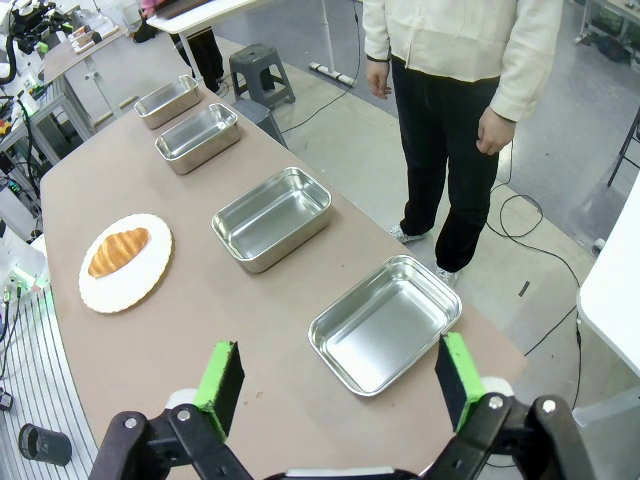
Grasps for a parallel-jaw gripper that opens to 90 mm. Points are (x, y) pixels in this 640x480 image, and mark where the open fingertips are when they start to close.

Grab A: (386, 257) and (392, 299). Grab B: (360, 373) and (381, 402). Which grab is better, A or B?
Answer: A

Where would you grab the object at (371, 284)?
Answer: [[413, 340], [434, 368]]

